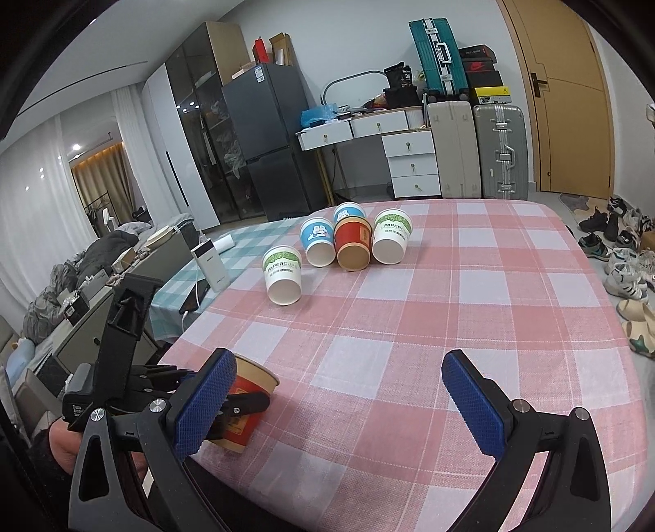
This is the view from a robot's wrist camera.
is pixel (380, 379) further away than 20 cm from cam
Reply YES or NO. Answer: YES
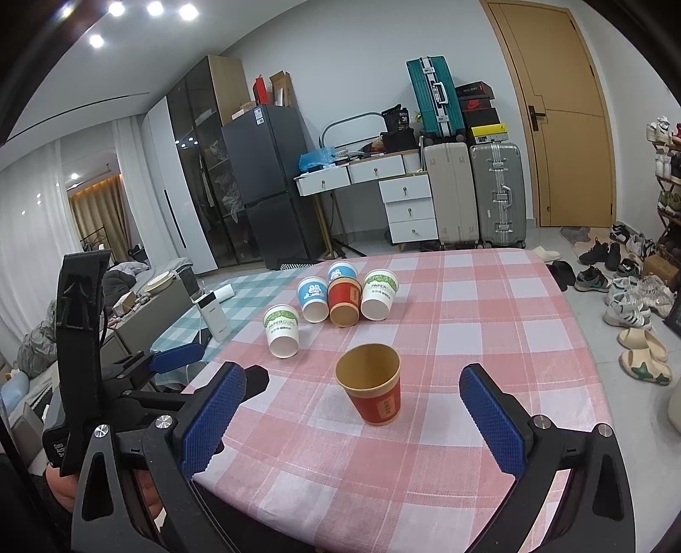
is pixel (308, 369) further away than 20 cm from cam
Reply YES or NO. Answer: YES
